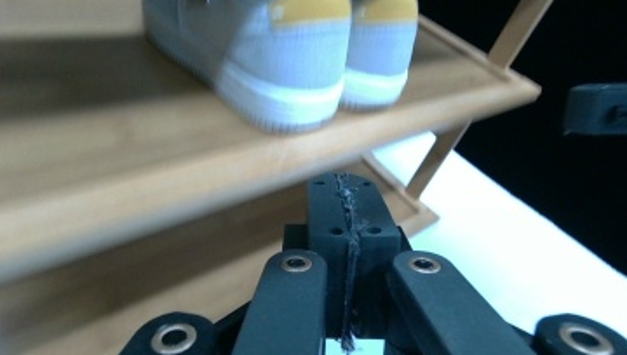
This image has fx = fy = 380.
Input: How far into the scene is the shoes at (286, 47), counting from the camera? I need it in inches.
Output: ~6.9 inches.
